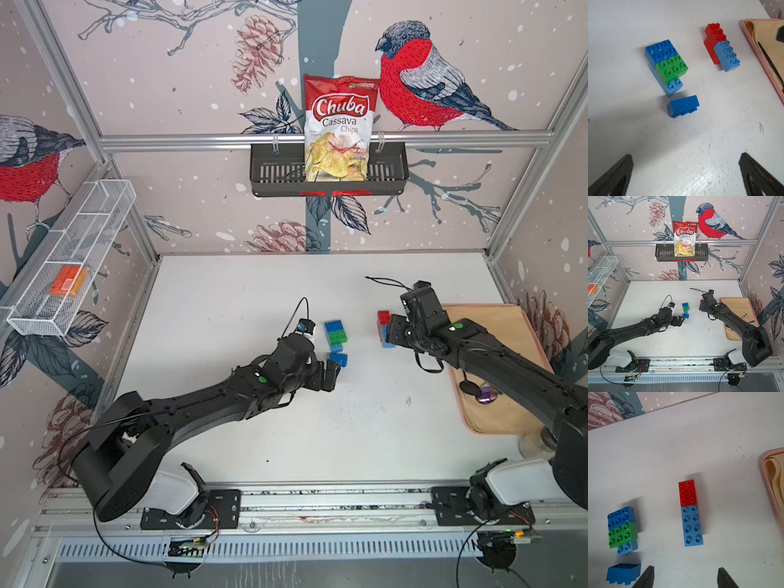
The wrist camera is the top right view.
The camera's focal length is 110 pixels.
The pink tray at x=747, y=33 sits 400mm from the gripper's fingertips.
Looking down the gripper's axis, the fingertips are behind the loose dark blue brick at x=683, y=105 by 89mm.
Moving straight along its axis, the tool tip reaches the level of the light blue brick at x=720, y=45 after 203mm.
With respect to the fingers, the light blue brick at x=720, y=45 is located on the right.
